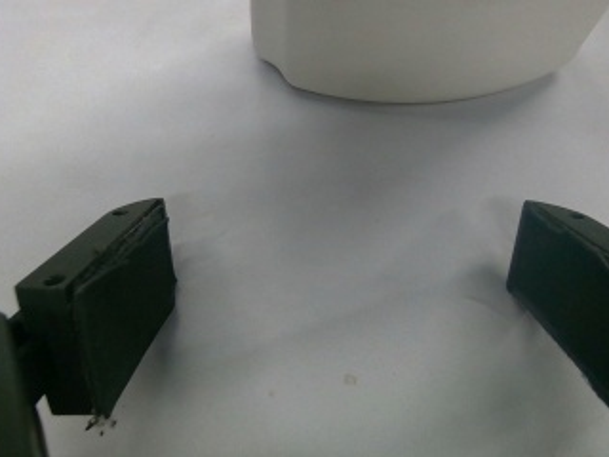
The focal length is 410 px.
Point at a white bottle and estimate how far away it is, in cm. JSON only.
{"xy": [427, 48], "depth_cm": 10.8}
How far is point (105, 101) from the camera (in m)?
0.12
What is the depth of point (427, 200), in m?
0.11
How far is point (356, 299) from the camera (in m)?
0.10
